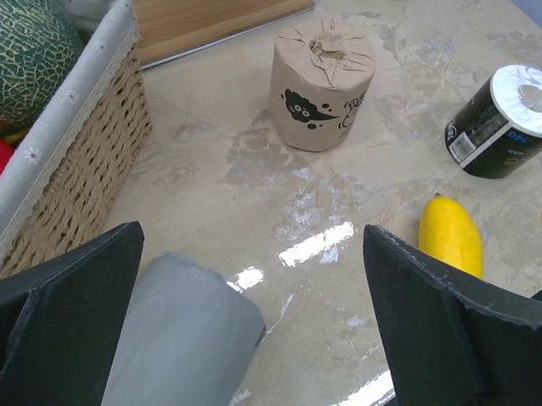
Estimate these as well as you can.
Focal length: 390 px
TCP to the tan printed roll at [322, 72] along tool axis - 24 centimetres
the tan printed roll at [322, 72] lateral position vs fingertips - 6 centimetres right
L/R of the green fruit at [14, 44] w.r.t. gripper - left
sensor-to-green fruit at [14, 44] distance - 25 centimetres
